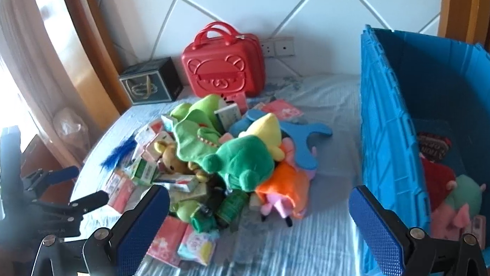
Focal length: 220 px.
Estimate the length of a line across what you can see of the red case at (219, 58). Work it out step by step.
Actual size ≈ 29.3 cm
Endpoints: (181, 59), (263, 58)
Apparent size = sqrt((263 - 181)^2 + (59 - 58)^2) = 82 px
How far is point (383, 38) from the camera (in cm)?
50.9
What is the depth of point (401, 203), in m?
0.186
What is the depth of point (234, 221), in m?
0.477
